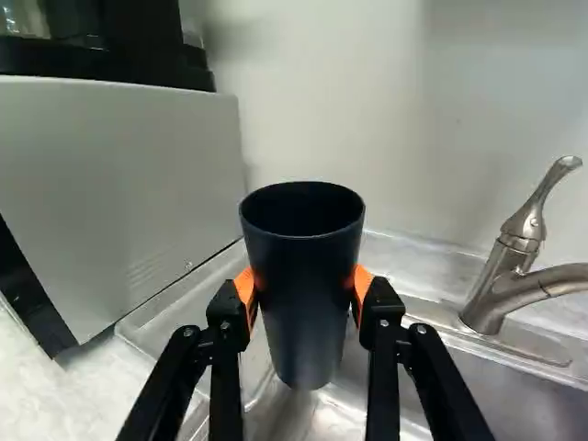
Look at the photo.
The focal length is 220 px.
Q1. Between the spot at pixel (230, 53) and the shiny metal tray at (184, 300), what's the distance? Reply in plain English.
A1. Straight line: 50.1 cm.

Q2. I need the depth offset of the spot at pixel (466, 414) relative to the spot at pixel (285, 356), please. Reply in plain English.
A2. Around -6.1 cm, I think.

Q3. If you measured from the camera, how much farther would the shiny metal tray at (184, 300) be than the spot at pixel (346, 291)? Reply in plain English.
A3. The shiny metal tray at (184, 300) sits 26.4 cm further back.

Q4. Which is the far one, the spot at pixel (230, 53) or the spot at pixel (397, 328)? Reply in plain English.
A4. I think the spot at pixel (230, 53).

